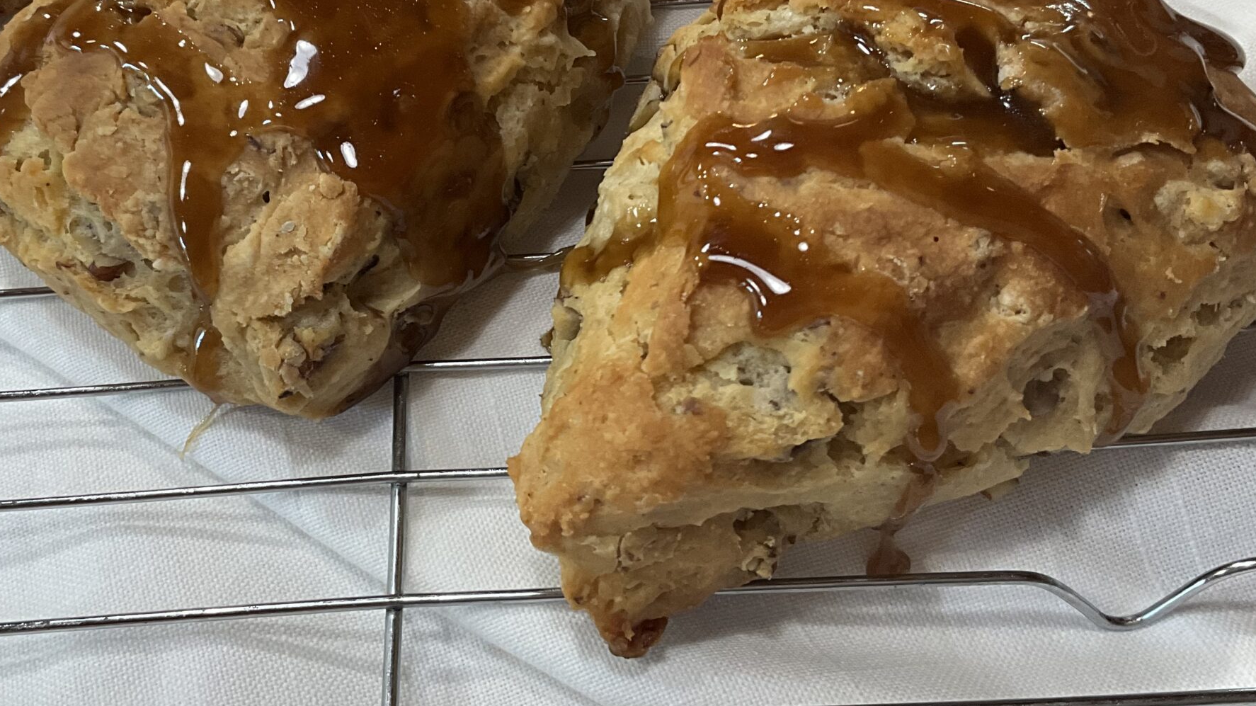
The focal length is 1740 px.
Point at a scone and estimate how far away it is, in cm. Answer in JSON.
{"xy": [887, 260], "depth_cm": 20.8}
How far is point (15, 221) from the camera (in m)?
0.250
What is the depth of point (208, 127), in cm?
23.3
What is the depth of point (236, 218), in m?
0.233
